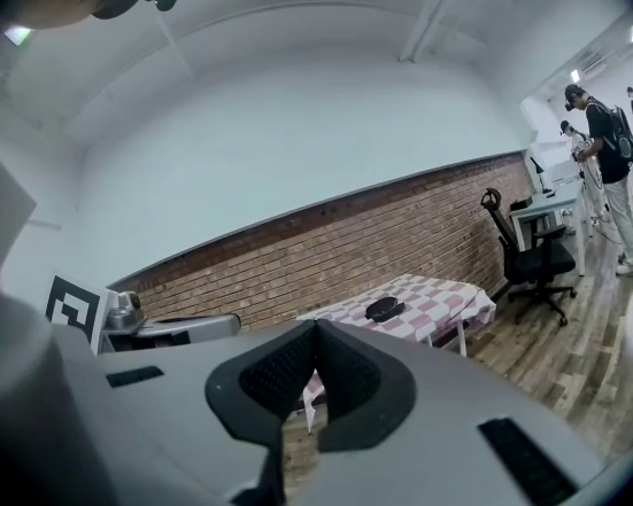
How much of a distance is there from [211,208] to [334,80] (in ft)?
4.684

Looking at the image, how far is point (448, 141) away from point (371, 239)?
45.80 inches

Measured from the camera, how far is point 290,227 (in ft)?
3.841

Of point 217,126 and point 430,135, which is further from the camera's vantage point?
point 430,135

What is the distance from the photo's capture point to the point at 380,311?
755 millimetres

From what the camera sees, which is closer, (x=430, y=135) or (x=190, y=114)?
(x=190, y=114)

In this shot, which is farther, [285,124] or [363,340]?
[285,124]

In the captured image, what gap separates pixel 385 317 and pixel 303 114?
54.71 inches

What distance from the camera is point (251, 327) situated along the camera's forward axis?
3.749 feet

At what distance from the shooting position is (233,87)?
97.1 centimetres

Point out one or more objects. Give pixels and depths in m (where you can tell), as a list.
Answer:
- glasses case (384, 308)
- table (448, 310): 0.580 m

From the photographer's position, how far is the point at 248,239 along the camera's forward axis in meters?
1.155

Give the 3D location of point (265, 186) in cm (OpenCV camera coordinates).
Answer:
(-32.1, -41.5, 102.3)

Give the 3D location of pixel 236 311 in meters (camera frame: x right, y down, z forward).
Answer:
(-0.559, 0.415, 1.141)

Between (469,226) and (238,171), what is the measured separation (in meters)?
1.938

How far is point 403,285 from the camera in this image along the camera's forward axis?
1001mm

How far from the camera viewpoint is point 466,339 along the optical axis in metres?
1.208

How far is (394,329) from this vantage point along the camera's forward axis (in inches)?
24.27
